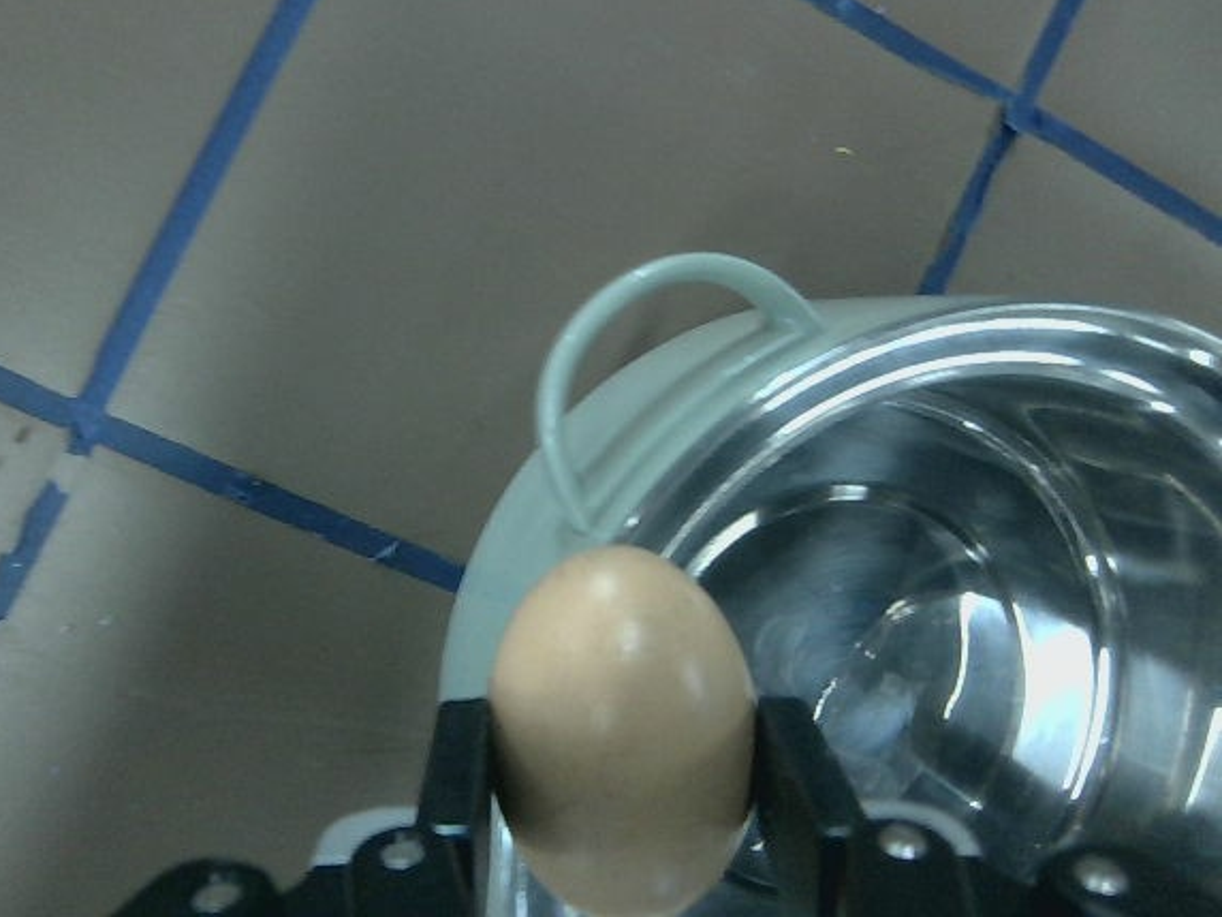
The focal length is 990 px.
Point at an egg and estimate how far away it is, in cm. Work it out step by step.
Location: (624, 715)
Edges: (492, 731), (755, 731)
Size in the image = 755 − 492 = 263 px
Physical size ≈ 4.0 cm
Distance = focal length × physical size ÷ size in the image = 990 × 4.0 ÷ 263 = 15.1 cm
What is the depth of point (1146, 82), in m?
0.376
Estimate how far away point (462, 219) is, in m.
0.324
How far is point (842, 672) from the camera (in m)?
0.313
